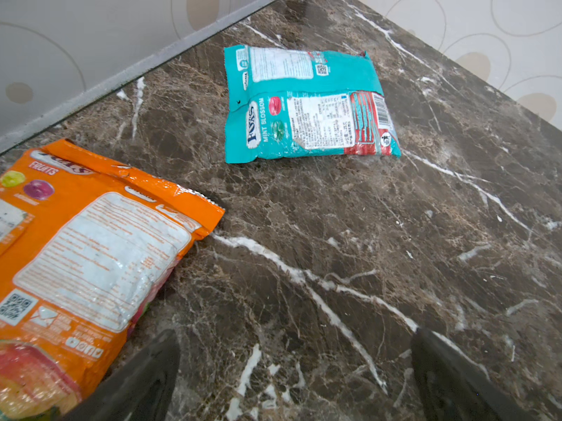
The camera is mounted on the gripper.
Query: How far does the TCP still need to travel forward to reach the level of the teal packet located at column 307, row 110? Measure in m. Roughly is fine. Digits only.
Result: 0.17
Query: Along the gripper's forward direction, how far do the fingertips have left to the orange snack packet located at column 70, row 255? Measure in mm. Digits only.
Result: 39
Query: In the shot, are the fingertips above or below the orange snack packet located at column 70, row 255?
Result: below
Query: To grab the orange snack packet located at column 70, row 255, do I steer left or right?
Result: left
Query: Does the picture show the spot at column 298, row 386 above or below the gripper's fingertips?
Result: below
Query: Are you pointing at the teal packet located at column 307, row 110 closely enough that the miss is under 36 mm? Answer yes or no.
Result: no
